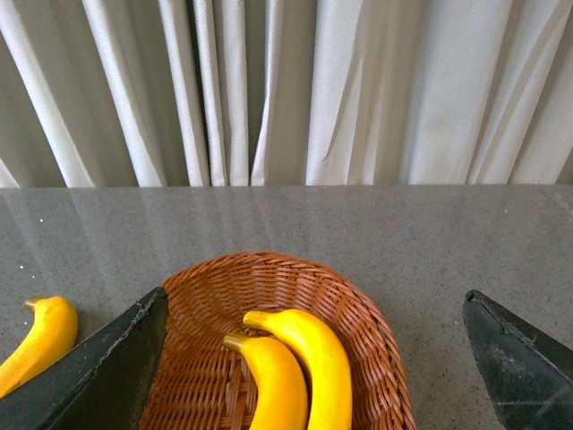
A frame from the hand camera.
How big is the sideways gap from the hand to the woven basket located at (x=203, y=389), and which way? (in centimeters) Approximately 8.1 cm left.
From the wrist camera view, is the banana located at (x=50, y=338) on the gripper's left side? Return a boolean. true
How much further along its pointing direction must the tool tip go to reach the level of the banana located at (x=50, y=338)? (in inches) Still 6.2 in.
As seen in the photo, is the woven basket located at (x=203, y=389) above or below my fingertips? The woven basket located at (x=203, y=389) appears below the fingertips in the photo.
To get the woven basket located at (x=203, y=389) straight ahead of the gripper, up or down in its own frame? You'd move down.
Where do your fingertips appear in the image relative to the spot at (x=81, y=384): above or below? The fingertips appear above the spot at (x=81, y=384) in the image.
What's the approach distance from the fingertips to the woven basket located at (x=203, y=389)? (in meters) About 0.117 m.
